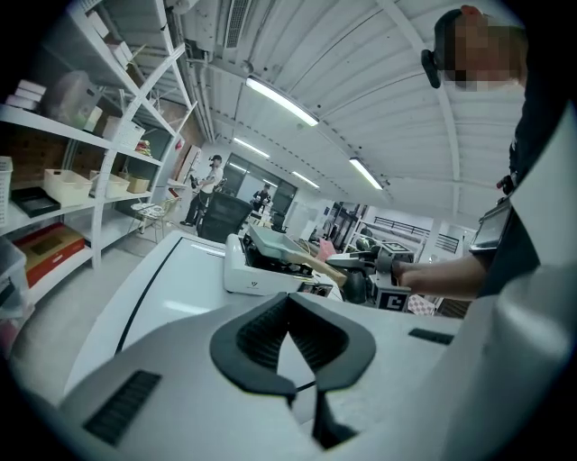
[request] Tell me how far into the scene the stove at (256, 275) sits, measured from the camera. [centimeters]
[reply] 30.3 centimeters
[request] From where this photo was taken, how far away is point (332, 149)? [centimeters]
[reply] 277.3 centimeters
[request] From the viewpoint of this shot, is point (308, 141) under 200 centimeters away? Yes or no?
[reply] no
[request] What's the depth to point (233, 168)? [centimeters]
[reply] 420.0 centimeters
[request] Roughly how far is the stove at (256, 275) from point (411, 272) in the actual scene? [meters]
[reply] 0.317 meters
